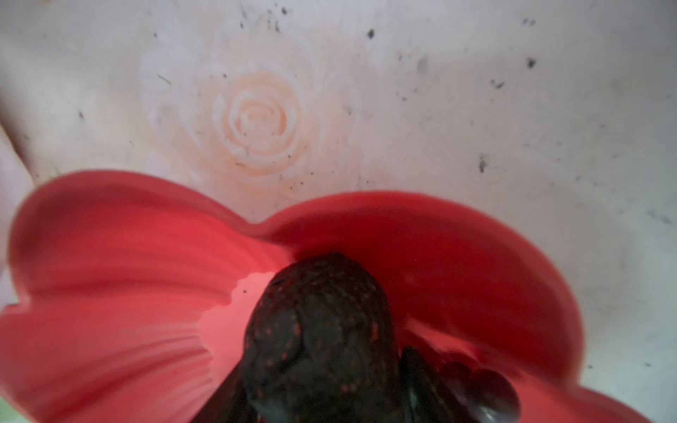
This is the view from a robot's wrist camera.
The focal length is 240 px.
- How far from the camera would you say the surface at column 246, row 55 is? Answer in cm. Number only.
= 8.4
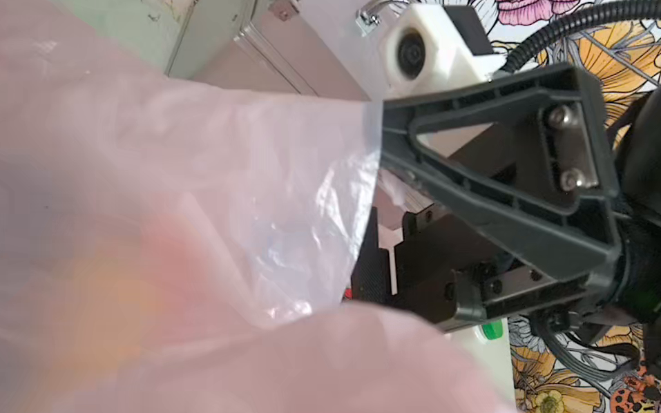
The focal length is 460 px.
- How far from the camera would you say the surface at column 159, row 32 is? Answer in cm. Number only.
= 43.8
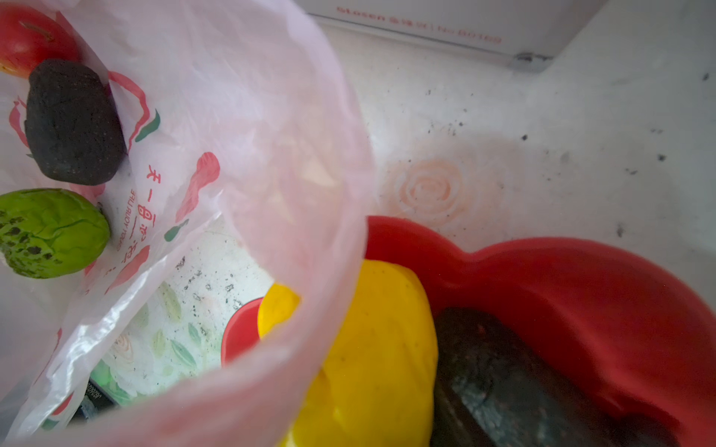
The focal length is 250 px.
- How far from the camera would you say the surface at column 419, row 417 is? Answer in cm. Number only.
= 6.8
